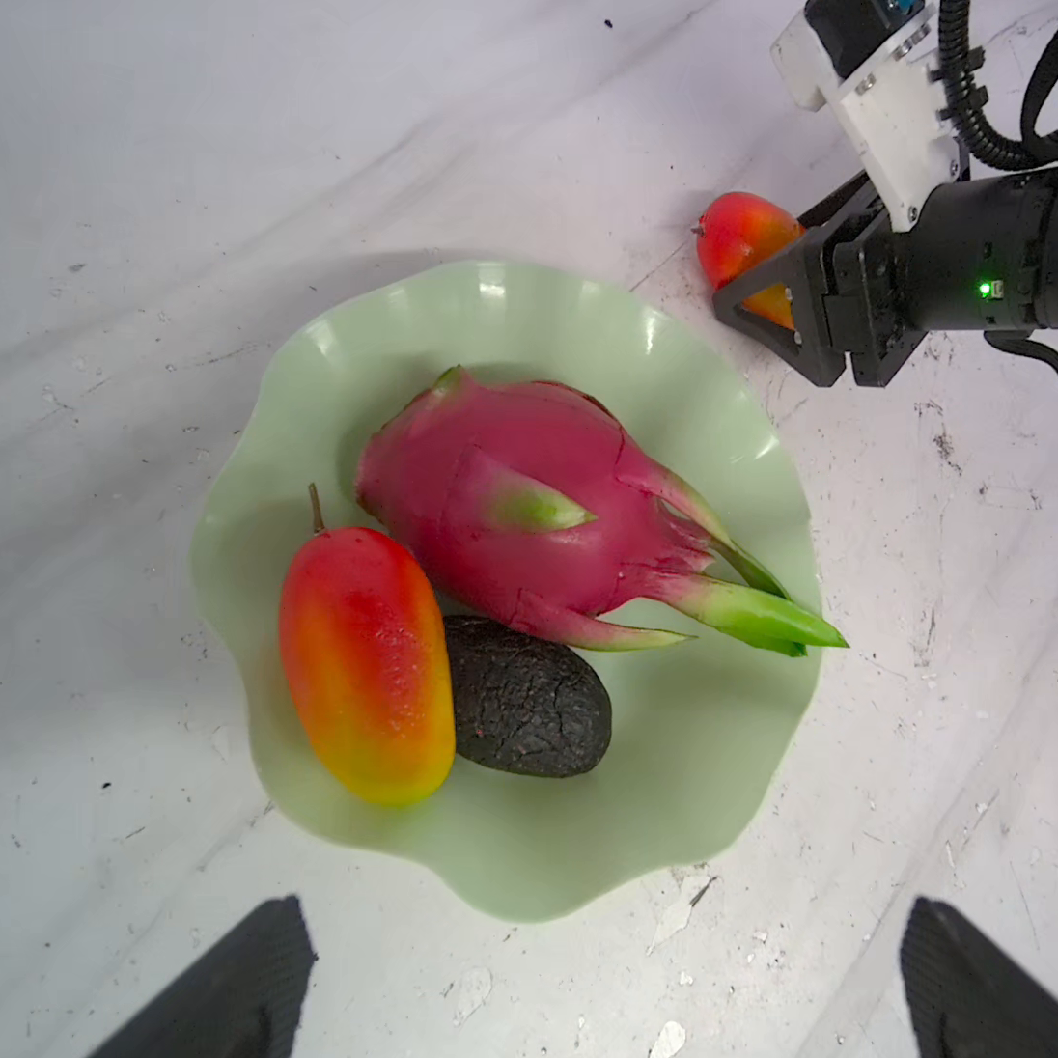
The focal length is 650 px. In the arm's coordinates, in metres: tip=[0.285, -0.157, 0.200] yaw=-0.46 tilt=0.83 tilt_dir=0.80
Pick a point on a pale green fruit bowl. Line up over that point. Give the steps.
Pale green fruit bowl: pixel (528, 847)
Going straight down, the gripper lands at: (481, 867)
Gap right in the image ~ 0.018 m
Gap up in the image ~ 0.004 m
Image right, in the arm's axes = (cos(yaw), sin(yaw)) = (cos(-0.46), sin(-0.46)) = (0.896, -0.444)
Image up, in the arm's axes = (-sin(yaw), cos(yaw)) = (0.444, 0.896)
Move = gap right * image right + gap up * image up = 0.018 * (0.896, -0.444) + 0.004 * (0.444, 0.896) = (0.018, -0.004) m
Target = tip + move = (0.285, -0.157) + (0.018, -0.004) = (0.303, -0.161) m
Length of the move = sqrt(0.018**2 + (-0.004)**2) = 0.018 m
Lined up before the move (within 0.02 m)? 0.018 < 0.02, so yes
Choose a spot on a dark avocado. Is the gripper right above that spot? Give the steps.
Dark avocado: pixel (528, 689)
Going straight down, the gripper lands at: (481, 867)
Gap right in the image ~ 0.015 m
Gap up in the image ~ 0.054 m
Image right, in the arm's axes = (cos(yaw), sin(yaw)) = (cos(-0.46), sin(-0.46)) = (0.896, -0.444)
Image up, in the arm's axes = (-sin(yaw), cos(yaw)) = (0.444, 0.896)
Move = gap right * image right + gap up * image up = 0.015 * (0.896, -0.444) + 0.054 * (0.444, 0.896) = (0.037, 0.042) m
Target = tip + move = (0.285, -0.157) + (0.037, 0.042) = (0.322, -0.115) m
Length of the move = sqrt(0.037**2 + 0.042**2) = 0.056 m
Lined up (within 0.02 m)? 0.056 >= 0.02, so no
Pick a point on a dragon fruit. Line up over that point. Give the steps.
Dragon fruit: pixel (547, 524)
Going straight down, the gripper lands at: (481, 867)
Gap right in the image ~ 0.009 m
Gap up in the image ~ 0.094 m
Image right, in the arm's axes = (cos(yaw), sin(yaw)) = (cos(-0.46), sin(-0.46)) = (0.896, -0.444)
Image up, in the arm's axes = (-sin(yaw), cos(yaw)) = (0.444, 0.896)
Move = gap right * image right + gap up * image up = 0.009 * (0.896, -0.444) + 0.094 * (0.444, 0.896) = (0.050, 0.080) m
Target = tip + move = (0.285, -0.157) + (0.050, 0.080) = (0.335, -0.077) m
Length of the move = sqrt(0.050**2 + 0.080**2) = 0.094 m
Lined up before the move (within 0.02 m)? 0.094 >= 0.02, so no
